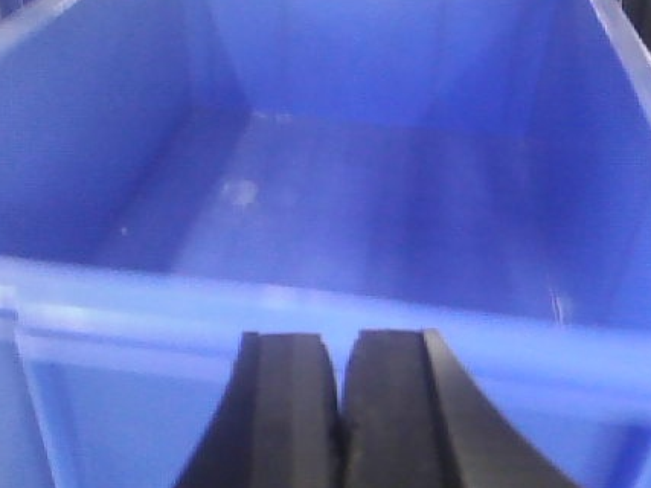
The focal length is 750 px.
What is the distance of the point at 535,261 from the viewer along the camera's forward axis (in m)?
0.519

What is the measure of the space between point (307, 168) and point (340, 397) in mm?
516

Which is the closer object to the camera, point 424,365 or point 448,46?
point 424,365

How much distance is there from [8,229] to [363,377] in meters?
0.347

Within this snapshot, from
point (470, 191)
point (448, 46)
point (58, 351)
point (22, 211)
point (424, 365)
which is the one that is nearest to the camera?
point (424, 365)

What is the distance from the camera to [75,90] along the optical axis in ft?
1.517

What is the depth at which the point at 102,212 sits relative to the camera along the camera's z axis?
0.515m

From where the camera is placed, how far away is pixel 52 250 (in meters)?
0.453

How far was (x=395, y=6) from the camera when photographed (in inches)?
24.45

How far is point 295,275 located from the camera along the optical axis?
0.501m

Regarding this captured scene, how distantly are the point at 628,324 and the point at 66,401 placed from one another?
24.0 cm

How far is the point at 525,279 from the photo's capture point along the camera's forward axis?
19.78 inches

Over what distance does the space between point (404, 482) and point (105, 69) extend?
467mm

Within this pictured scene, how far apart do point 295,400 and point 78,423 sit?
8.21 inches

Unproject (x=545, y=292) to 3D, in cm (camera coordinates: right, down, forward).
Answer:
(14.2, 3.1, 49.2)

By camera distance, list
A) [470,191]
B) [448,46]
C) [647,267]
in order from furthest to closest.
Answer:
[448,46] > [470,191] > [647,267]

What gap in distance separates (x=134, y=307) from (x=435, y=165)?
417 millimetres

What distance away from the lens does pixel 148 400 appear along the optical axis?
0.267m

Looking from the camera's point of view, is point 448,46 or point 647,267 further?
point 448,46

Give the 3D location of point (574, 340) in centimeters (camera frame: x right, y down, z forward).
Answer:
(7.5, 2.9, 23.0)

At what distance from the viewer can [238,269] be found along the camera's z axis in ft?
1.651

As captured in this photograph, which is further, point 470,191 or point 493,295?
point 470,191

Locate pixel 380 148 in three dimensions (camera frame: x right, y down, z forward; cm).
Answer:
(4.7, -8.1, 64.0)
